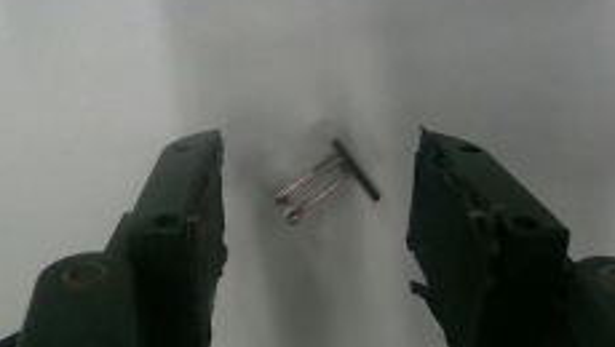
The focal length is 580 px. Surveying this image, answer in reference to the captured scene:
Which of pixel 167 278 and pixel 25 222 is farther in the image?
pixel 25 222

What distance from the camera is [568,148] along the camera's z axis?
13.5 cm

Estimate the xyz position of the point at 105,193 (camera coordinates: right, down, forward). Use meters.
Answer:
(-0.044, 0.004, 0.123)

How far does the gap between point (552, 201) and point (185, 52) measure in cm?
8.9

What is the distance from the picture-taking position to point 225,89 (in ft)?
0.397

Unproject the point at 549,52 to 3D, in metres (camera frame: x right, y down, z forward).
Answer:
(0.052, -0.026, 0.128)

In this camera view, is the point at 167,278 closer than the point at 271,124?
Yes

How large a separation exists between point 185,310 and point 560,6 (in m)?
0.101

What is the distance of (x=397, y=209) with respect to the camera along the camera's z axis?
0.437 feet

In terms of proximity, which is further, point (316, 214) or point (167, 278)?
point (316, 214)

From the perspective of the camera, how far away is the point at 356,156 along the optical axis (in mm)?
129

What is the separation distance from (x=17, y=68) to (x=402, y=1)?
0.081 m

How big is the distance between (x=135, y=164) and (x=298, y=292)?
47mm

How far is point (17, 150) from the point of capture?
119 mm

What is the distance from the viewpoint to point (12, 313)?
12.8 centimetres

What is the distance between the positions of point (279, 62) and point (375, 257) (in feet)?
0.163

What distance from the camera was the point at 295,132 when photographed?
0.125 metres

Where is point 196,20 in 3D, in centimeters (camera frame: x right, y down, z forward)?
(-2.3, -3.1, 11.7)

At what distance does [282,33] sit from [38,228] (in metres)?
0.068

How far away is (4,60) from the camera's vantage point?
11.4 cm

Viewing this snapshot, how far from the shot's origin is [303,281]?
0.135 metres
